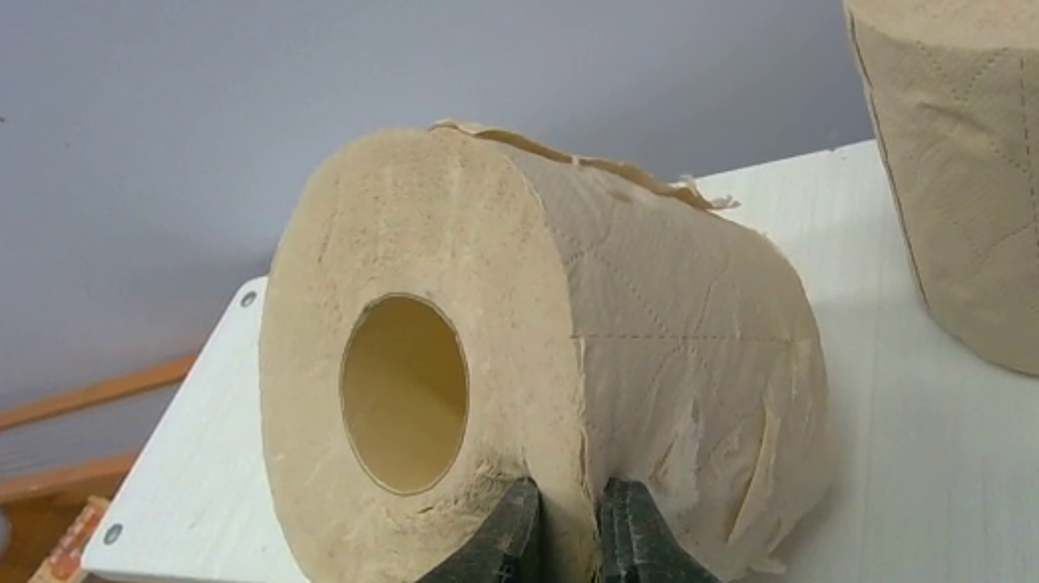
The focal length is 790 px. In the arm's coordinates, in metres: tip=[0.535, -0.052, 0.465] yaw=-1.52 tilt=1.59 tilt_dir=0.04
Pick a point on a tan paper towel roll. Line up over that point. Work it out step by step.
Tan paper towel roll: at (496, 309)
Going straight down, the gripper lands at: (576, 493)
Gap right in the picture ≈ 0.003 m
Gap up in the picture ≈ 0.016 m
Picture right, in the arm's axes = (cos(yaw), sin(yaw)) = (cos(-1.52), sin(-1.52)) = (0.051, -0.999)
Picture up, in the arm's axes = (-sin(yaw), cos(yaw)) = (0.999, 0.051)
Move = gap right × picture right + gap up × picture up = 0.003 × (0.051, -0.999) + 0.016 × (0.999, 0.051) = (0.016, -0.002) m
Target = tip + move = (0.535, -0.052) + (0.016, -0.002) = (0.551, -0.054) m
Distance to move = √(0.016² + (-0.002)²) = 0.016 m
Lined up already (within 0.02 m)? 0.016 < 0.02, so yes
